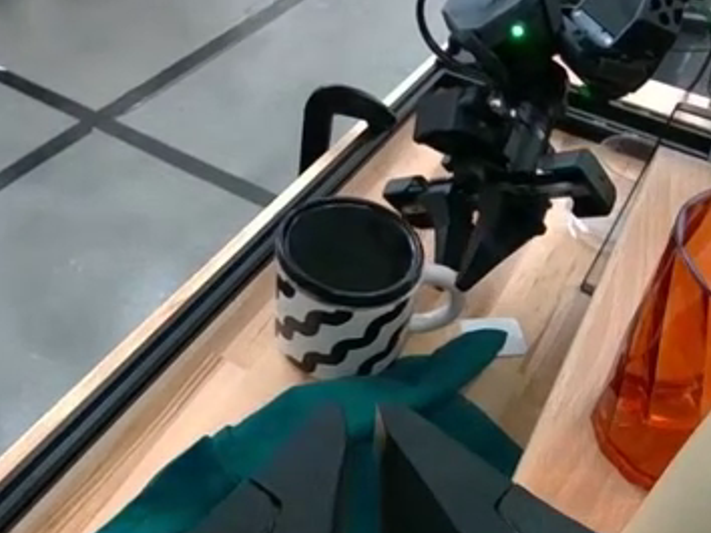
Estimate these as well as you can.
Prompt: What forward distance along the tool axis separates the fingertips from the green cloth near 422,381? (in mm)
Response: Only counting the approach direction, the green cloth near 422,381 is forward of the fingertip plane by 310 mm.

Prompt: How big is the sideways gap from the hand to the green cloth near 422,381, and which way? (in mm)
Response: The arm's lateral step to align the jaws with the green cloth near 422,381 is 66 mm to the right.

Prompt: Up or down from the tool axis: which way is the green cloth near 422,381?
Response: For pointing at the green cloth near 422,381, the required vertical shift in gripper coordinates is down.

